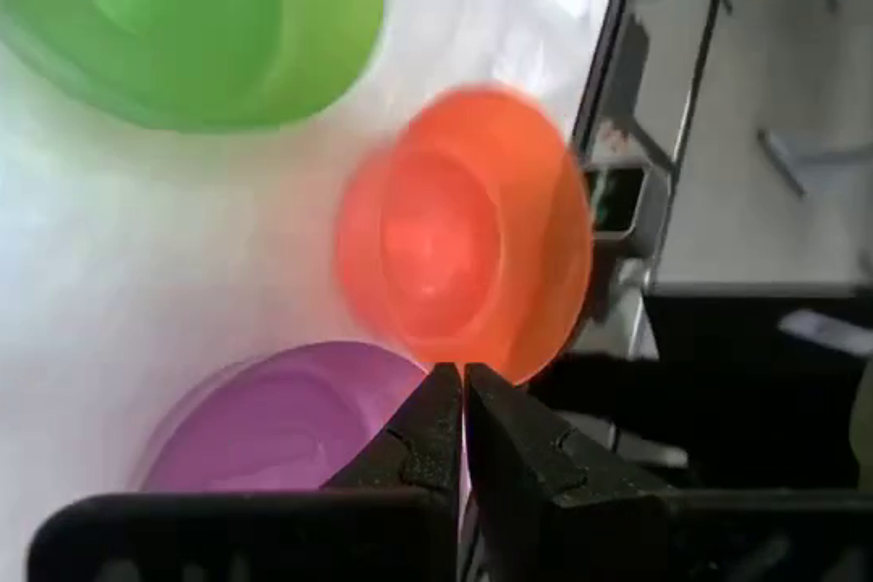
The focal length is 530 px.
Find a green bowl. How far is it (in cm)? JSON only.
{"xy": [191, 65], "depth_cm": 17.7}
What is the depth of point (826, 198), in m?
3.414
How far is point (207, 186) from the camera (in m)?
0.186
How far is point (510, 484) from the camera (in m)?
0.073
